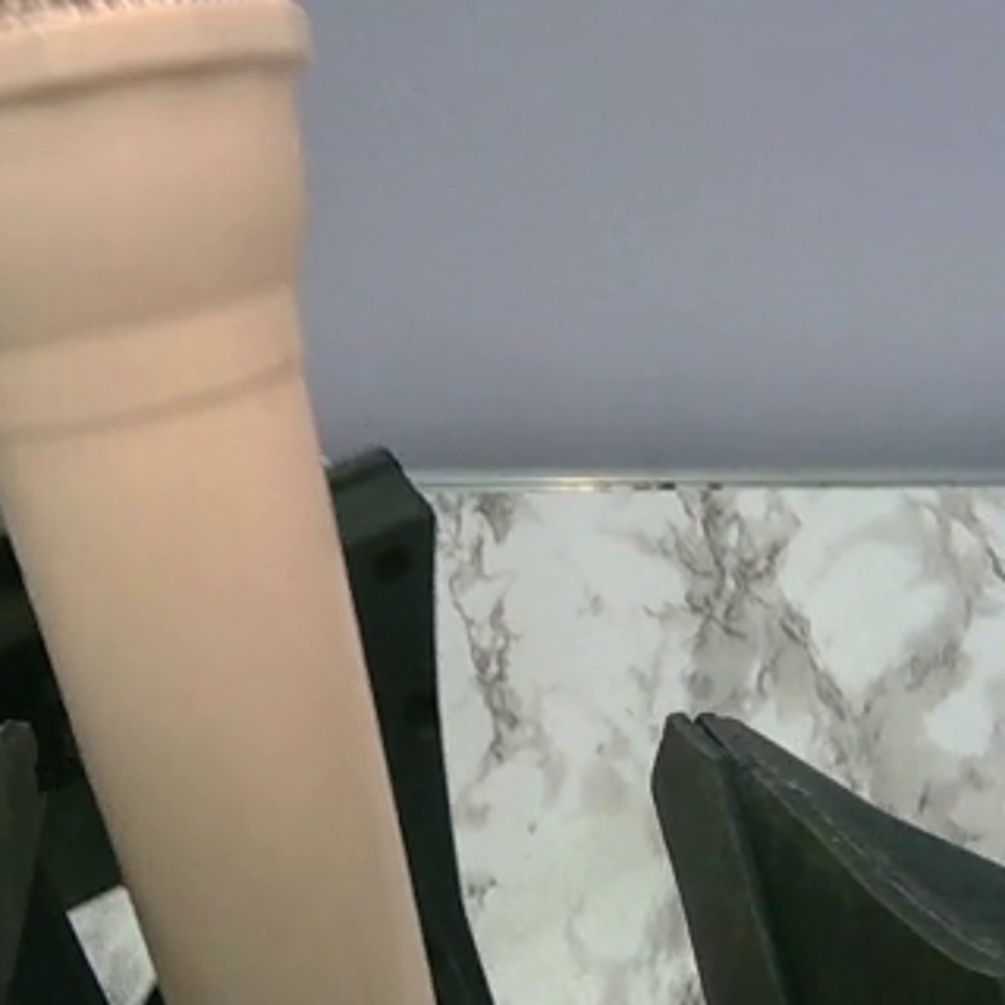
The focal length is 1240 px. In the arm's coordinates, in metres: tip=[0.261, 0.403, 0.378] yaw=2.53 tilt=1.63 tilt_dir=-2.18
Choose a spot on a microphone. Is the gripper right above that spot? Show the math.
Microphone: at (54, 45)
Spot straight below the gripper: (360, 748)
Gap right in the image ≈ -0.021 m
Gap up in the image ≈ 0.011 m
Image right, in the arm's axes = (cos(yaw), sin(yaw)) = (cos(2.53), sin(2.53)) = (-0.819, 0.574)
Image up, in the arm's axes = (-sin(yaw), cos(yaw)) = (-0.574, -0.819)
Move = gap right × image right + gap up × image up = -0.021 × (-0.819, 0.574) + 0.011 × (-0.574, -0.819) = (0.011, -0.021) m
Goal = tip + move = (0.261, 0.403) + (0.011, -0.021) = (0.272, 0.382) m
Length of the move = √(0.011² + (-0.021)²) = 0.024 m
Lined up (within 0.02 m)? 0.024 ≥ 0.02, so no
